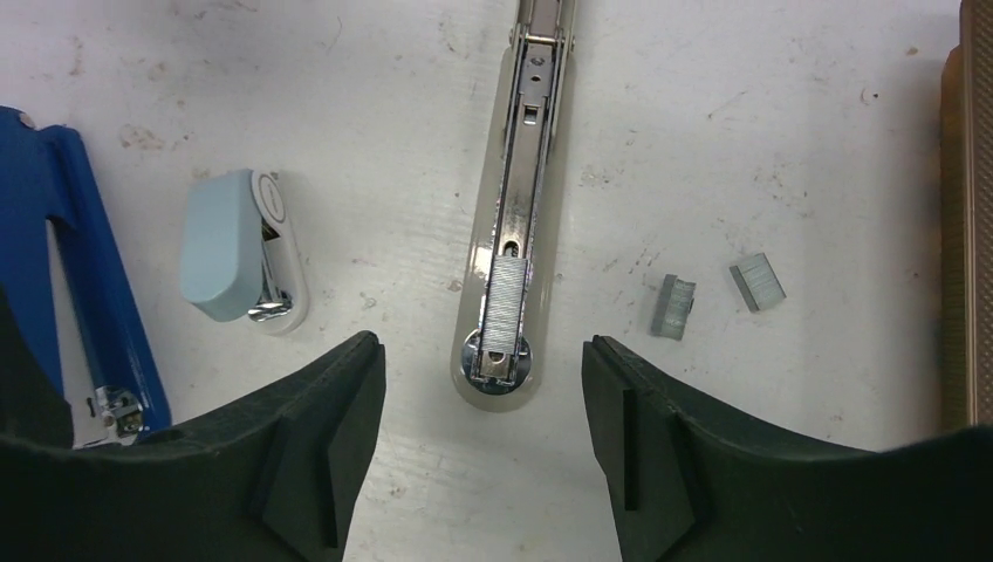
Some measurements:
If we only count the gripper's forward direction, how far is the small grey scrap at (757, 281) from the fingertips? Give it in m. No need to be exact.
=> 0.05 m
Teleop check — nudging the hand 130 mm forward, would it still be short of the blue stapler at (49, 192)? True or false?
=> False
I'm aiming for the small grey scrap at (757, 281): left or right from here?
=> Right
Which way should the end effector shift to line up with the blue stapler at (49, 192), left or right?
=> Left
